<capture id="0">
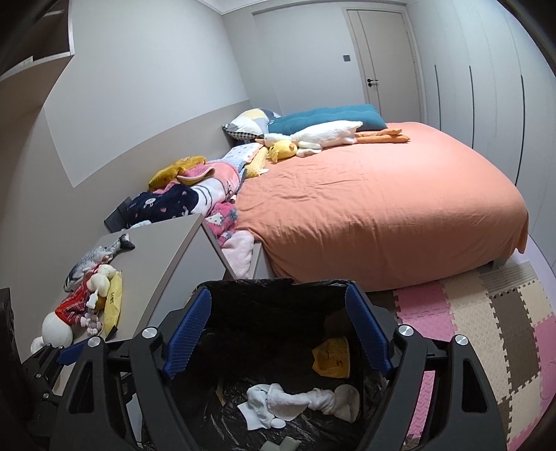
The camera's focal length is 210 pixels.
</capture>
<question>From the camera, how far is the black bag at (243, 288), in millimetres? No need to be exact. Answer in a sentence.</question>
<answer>That's 378 mm.</answer>
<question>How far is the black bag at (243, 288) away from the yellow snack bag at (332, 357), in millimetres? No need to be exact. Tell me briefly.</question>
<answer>Straight line: 240 mm.</answer>
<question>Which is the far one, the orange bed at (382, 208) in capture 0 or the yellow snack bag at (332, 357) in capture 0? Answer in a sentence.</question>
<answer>I think the orange bed.</answer>
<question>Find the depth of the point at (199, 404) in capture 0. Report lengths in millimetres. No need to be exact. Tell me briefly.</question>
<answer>Roughly 306 mm from the viewpoint.</answer>
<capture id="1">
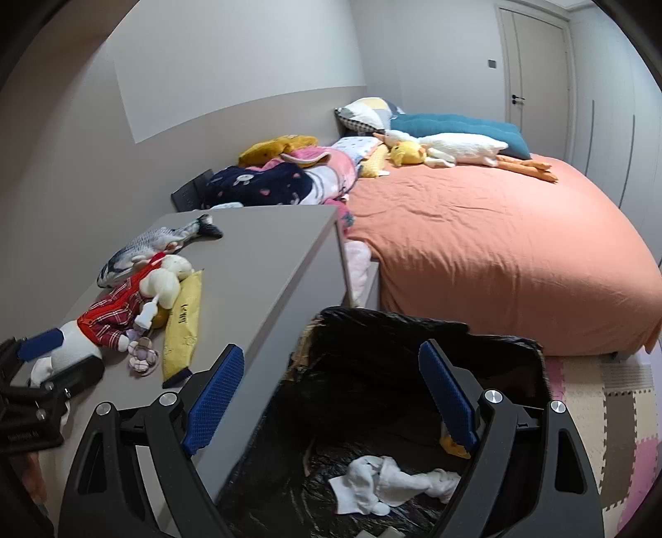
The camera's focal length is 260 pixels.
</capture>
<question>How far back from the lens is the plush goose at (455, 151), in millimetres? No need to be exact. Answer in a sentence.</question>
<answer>I'd estimate 1186 mm.</answer>
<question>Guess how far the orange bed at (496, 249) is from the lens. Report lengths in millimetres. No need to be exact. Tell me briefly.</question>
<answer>686 mm or so.</answer>
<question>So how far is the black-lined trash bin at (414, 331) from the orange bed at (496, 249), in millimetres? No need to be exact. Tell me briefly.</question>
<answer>~595 mm</answer>
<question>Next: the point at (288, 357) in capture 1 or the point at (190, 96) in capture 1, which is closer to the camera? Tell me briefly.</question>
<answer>Going with the point at (288, 357) in capture 1.</answer>
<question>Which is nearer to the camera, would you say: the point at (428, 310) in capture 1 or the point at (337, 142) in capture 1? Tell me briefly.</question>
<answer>the point at (428, 310) in capture 1</answer>
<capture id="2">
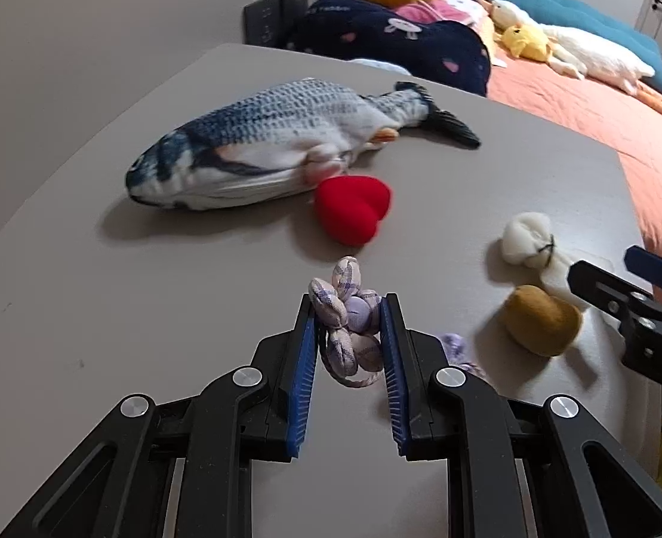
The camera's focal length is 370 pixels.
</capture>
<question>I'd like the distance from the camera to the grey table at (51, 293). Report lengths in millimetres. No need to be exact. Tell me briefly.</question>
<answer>188 mm.</answer>
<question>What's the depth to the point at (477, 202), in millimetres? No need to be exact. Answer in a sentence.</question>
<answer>It's about 243 mm away.</answer>
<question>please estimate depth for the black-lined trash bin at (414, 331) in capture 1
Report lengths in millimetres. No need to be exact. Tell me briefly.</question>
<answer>Close to 302 mm.</answer>
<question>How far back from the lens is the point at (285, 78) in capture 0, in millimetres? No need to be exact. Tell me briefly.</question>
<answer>Depth: 2237 mm.</answer>
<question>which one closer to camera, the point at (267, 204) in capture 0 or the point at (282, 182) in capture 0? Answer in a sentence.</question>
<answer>The nearer one is the point at (267, 204) in capture 0.</answer>
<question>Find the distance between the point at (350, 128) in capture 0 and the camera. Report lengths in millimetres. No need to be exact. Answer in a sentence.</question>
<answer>It's roughly 1356 mm from the lens.</answer>
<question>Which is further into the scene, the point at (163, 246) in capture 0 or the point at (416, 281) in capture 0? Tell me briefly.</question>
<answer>the point at (416, 281) in capture 0</answer>
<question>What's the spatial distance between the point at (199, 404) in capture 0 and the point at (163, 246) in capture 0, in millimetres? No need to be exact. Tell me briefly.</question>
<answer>Somewhere around 343 mm.</answer>
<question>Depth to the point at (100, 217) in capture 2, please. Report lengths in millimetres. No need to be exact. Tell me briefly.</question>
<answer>Estimated at 225 mm.</answer>
